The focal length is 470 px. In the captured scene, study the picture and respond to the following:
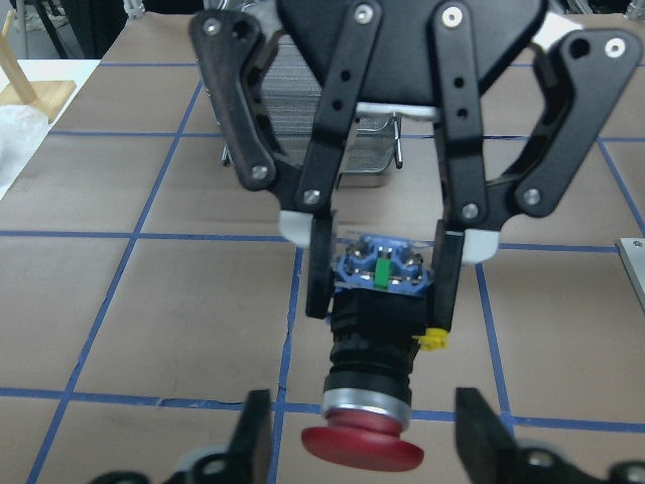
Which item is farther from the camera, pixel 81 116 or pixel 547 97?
pixel 81 116

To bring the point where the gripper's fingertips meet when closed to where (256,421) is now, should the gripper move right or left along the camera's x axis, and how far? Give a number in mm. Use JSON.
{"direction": "left", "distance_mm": 32}

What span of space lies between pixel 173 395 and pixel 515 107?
73.1 cm

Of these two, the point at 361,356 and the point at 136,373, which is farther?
the point at 136,373

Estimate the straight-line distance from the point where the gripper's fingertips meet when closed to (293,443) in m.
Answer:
0.35

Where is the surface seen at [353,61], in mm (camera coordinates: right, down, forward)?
(9, -57, 145)

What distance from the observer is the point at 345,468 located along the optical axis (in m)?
0.46

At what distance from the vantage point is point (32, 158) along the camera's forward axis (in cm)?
78.7

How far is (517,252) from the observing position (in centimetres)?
63.0

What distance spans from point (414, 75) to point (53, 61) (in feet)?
3.84

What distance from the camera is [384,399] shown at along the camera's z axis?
0.15 metres

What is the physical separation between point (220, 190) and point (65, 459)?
406mm

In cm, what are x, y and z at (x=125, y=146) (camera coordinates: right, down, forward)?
(-34.2, -16.6, 80.1)

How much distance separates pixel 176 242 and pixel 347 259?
531 millimetres

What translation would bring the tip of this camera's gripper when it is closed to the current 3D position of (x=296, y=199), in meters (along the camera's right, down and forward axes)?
(-0.022, -0.073, 0.001)

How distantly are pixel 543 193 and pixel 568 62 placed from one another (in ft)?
0.13

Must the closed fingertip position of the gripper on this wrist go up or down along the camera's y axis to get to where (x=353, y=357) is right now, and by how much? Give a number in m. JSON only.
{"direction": "up", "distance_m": 0.019}

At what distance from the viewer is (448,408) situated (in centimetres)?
49.7

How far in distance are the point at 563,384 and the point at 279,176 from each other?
47.8 cm

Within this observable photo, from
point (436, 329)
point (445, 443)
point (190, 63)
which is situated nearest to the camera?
point (436, 329)

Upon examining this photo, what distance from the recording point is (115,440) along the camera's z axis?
0.48 meters

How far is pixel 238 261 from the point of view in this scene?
0.63m

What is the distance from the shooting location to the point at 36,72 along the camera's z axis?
1.03 metres

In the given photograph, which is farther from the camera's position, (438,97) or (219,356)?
(219,356)

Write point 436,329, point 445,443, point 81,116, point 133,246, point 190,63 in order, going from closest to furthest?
point 436,329, point 445,443, point 133,246, point 81,116, point 190,63

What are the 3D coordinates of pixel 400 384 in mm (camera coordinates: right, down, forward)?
(25, 47, 155)

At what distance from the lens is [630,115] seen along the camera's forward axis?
81.8 cm
